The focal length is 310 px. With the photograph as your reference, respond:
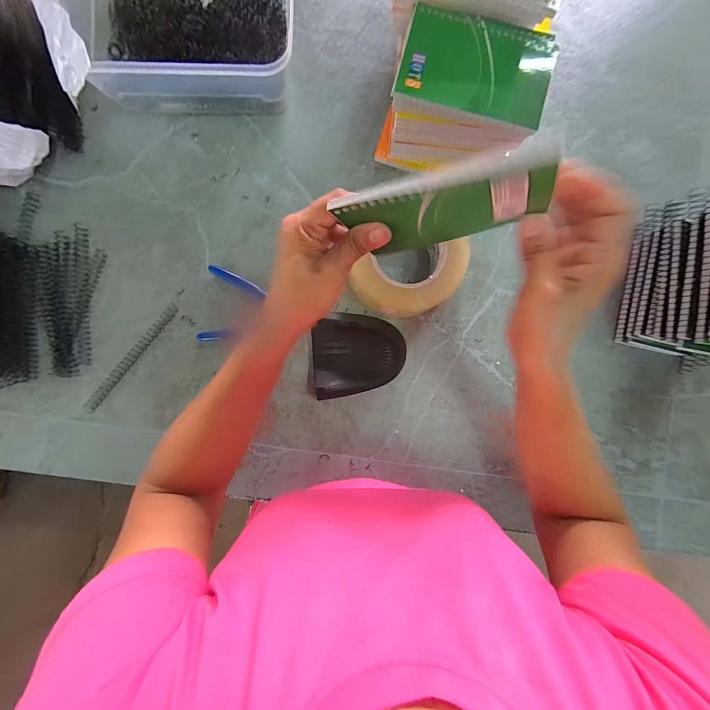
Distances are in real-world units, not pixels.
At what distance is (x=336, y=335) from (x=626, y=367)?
359 mm

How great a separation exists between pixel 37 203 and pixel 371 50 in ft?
1.468

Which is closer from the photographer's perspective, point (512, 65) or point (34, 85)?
point (512, 65)

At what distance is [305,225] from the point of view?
0.701 feet

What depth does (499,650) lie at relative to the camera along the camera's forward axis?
16.7 centimetres

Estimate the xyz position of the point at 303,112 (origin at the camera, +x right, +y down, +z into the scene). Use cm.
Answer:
(-6.4, -30.0, 38.7)

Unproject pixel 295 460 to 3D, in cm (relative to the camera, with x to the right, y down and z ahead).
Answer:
(-7.2, 12.7, 37.6)

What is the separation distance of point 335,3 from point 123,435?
0.594 m

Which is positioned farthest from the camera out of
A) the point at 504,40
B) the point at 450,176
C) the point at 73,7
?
the point at 73,7

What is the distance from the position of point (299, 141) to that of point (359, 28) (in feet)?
0.540

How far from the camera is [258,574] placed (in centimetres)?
19.7

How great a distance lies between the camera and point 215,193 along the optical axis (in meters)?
0.376

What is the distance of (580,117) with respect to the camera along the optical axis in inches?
15.41

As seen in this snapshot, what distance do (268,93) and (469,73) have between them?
219 millimetres

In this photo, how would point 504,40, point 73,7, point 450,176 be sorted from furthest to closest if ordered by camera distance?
1. point 73,7
2. point 504,40
3. point 450,176

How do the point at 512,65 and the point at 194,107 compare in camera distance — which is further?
the point at 194,107

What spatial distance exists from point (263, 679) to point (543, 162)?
287 mm

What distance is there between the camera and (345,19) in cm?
39.2

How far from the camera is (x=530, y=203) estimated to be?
197 mm

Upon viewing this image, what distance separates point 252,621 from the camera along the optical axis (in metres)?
0.171

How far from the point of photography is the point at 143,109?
0.367 metres

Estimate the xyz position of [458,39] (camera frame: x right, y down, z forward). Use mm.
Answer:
(91, -277, 274)

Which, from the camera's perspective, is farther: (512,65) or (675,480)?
(675,480)
